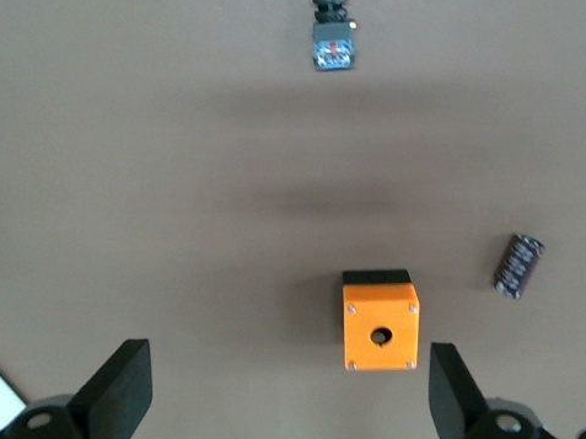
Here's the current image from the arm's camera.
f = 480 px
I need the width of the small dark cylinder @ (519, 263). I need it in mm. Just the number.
32
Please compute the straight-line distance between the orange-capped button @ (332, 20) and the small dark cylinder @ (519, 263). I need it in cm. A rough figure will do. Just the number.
30
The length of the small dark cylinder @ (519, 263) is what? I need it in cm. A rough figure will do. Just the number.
7
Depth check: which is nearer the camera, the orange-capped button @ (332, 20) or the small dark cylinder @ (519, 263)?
orange-capped button
